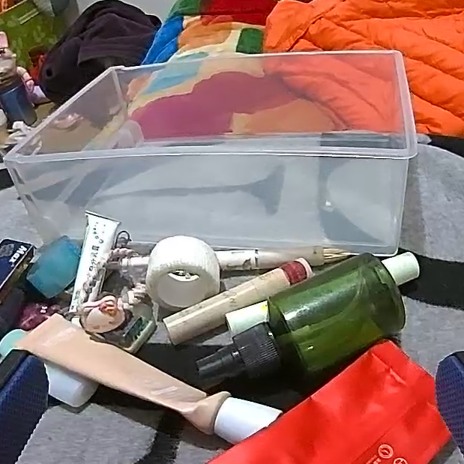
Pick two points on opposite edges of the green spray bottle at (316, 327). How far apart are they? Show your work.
Actual size ≈ 9.2 cm
Opposite edges: (203, 381), (398, 290)
Size in the image = √((398 − 203)² + (381 − 290)²) = 215 px
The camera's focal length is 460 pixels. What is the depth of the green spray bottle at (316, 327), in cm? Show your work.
Depth = focal length × actual size / size in the image = 460 × 9.2 / 215 = 19.7 cm
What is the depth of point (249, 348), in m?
0.191
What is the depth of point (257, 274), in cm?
26.5
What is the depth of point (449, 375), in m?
0.099
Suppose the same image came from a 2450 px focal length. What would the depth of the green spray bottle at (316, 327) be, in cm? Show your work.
Depth = focal length × actual size / size in the image = 2450 × 9.2 / 215 = 104.8 cm
